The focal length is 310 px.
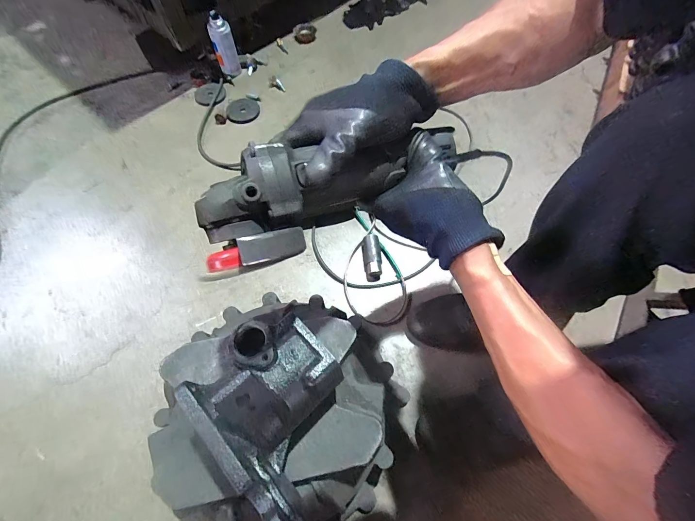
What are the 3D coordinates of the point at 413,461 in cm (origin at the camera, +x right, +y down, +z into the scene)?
(11.0, 33.6, 52.2)

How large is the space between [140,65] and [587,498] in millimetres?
1586

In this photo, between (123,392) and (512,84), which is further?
(123,392)

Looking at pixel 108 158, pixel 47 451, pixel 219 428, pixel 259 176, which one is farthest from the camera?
pixel 108 158

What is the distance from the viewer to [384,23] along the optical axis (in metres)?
1.101

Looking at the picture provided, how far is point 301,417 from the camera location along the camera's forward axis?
0.324 m

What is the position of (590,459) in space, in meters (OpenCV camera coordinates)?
(0.157, 0.129, 0.202)

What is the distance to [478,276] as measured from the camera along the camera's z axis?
26.0cm

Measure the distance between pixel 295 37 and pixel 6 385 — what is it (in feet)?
3.806

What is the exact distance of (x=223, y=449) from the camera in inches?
10.55

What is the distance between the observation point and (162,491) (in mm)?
339

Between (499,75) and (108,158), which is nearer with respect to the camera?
(499,75)

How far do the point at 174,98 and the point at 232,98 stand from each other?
0.604ft

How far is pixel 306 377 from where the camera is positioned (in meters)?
0.307

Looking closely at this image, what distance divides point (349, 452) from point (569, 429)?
236 millimetres

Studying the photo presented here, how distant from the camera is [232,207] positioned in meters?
0.246

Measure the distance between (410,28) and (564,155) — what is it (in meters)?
0.831

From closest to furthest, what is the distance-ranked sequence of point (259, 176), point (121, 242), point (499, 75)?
point (259, 176), point (499, 75), point (121, 242)

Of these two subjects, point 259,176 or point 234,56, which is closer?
point 259,176

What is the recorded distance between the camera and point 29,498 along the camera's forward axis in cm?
48.8

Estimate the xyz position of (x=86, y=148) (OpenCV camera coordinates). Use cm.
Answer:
(-67.9, -29.1, 81.3)

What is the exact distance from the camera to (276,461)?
1.020 ft

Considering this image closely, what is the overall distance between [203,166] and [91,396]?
56.5cm
